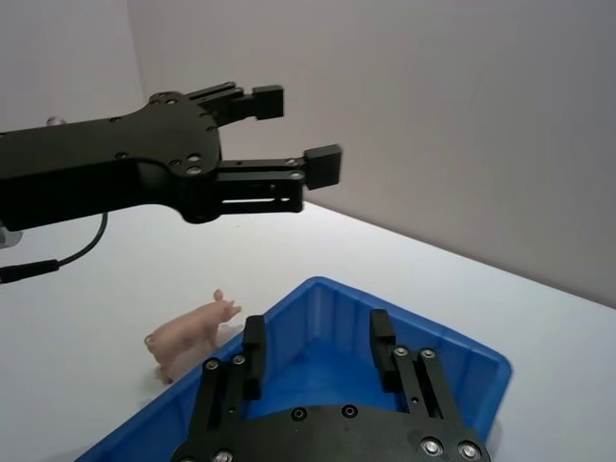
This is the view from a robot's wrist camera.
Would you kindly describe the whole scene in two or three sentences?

A black gripper reaches up from the bottom of the view, over an open blue bin, and another black robotic arm with a gripper extends in from the left. A pink toy pig stands on the white surface to the left of the bin. Plain, pale walls fill the background.

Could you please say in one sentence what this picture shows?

The picture shows two black robotic grippers near a blue bin and a small pink toy pig on a white surface.

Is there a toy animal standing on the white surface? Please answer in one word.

Yes

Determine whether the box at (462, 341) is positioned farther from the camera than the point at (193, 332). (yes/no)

No.

